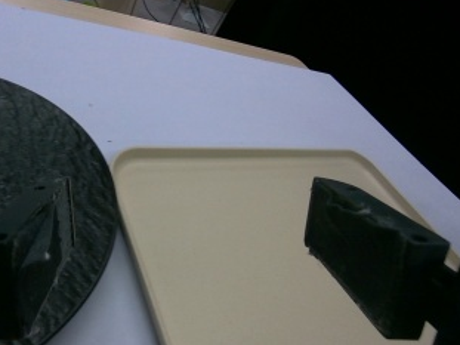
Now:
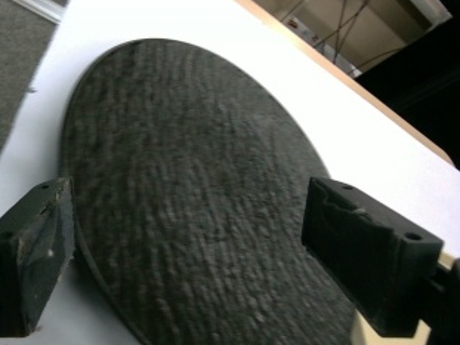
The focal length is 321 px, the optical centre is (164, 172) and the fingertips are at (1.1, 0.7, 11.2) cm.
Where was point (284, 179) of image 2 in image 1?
[26, 153]
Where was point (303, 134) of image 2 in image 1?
[44, 99]
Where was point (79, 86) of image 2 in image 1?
out of view
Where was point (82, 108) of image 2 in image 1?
out of view
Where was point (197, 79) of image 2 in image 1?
out of view
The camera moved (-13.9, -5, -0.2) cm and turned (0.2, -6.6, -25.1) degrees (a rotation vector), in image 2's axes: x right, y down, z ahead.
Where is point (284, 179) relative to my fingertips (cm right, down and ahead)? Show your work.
In image 1: (26, 153)
Lens distortion: small
Without the rotation = (26, 153) rotated by (-0.2, 6.6, 25.1) degrees = (87, 108)
Shift in x = 87 - 284 = -197 px
Pixels from centre = 87 - 164 = -77 px
Depth = (focal length * move right - pixels from centre * move ahead) / shift = (321 * (-13.9) - (-77) * (-0.2)) / (-197) = (-4461.9 - 15.4) / (-197) = -4477.3 / (-197) = 22.7 cm
Right of the camera = (x - centre x) * depth / focal length = (284 - 164) * 22.7 / 321 = 8.5 cm
Down from the camera = (y - centre y) * depth / focal length = (179 - 172) * 22.7 / 321 = 0.5 cm
Offset = (right, down, depth) - fingertips = (8.5, 0.5, 22.7) - (1.1, 0.7, 11.2) = (7.4, -0.2, 11.5) cm
Would the fingertips close on that exact spot? no
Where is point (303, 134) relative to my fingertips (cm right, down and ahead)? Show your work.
In image 1: (44, 99)
Lens distortion: small
Without the rotation = (44, 99) rotated by (-0.2, 6.6, 25.1) degrees = (124, 67)
Shift in x = 124 - 303 = -179 px
Pixels from centre = 124 - 164 = -40 px
Depth = (focal length * move right - pixels from centre * move ahead) / shift = (321 * (-13.9) - (-40) * (-0.2)) / (-179) = (-4461.9 - 8) / (-179) = -4469.9 / (-179) = 25.0 cm
Right of the camera = (x - centre x) * depth / focal length = (303 - 164) * 25.0 / 321 = 10.8 cm
Down from the camera = (y - centre y) * depth / focal length = (134 - 172) * 25.0 / 321 = -3.0 cm
Offset = (right, down, depth) - fingertips = (10.8, -3.0, 25.0) - (1.1, 0.7, 11.2) = (9.7, -3.7, 13.8) cm
Would the fingertips close on that exact spot? no
